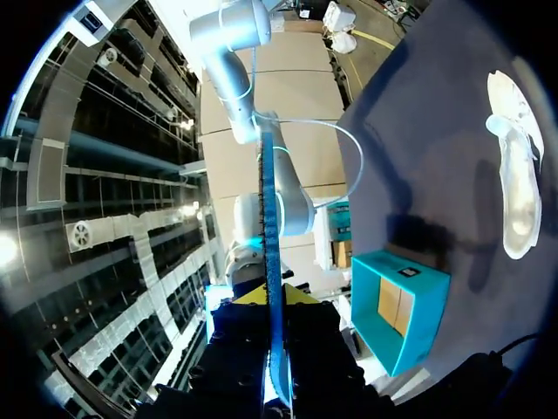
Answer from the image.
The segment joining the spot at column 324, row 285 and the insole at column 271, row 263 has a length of 9.1 feet.
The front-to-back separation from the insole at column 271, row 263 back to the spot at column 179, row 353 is 12.6 feet.
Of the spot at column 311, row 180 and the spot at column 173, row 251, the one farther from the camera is the spot at column 173, row 251.
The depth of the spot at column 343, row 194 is 7.3 feet.
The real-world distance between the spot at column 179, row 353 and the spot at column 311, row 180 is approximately 20.3 feet.
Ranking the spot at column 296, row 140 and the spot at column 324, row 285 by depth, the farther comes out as the spot at column 324, row 285.
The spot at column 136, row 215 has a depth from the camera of 12.6 feet.
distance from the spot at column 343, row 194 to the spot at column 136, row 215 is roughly 15.9 feet
